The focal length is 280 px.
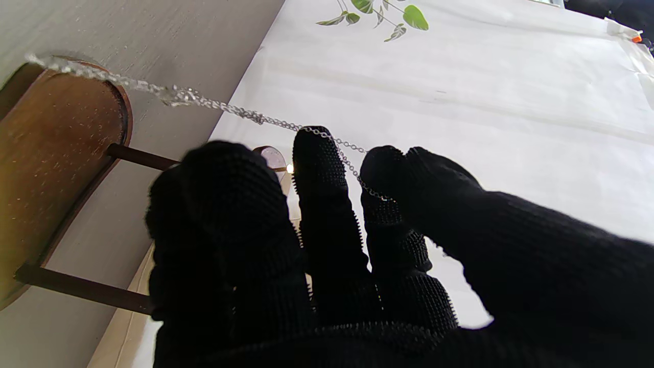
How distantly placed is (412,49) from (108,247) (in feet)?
2.433

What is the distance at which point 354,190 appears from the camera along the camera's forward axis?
0.526 meters

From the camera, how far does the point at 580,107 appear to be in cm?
67.9

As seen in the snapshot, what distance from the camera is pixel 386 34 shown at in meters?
0.735

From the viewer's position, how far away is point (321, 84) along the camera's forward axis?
2.110 ft

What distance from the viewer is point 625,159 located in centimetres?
62.2

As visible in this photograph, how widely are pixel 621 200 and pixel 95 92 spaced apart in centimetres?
89.8

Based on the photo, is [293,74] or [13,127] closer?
[13,127]

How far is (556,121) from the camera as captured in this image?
651 mm

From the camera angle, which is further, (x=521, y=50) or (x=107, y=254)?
(x=521, y=50)

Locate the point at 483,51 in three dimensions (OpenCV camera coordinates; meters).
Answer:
(0.398, -0.345, 0.738)

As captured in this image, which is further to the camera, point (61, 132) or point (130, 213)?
point (130, 213)

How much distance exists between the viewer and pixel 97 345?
0.381 meters

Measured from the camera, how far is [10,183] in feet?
0.698

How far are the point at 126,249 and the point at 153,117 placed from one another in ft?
0.623

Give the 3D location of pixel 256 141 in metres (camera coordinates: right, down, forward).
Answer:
(-0.156, -0.080, 0.564)

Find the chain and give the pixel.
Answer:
(261, 119)

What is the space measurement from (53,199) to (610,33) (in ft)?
4.382
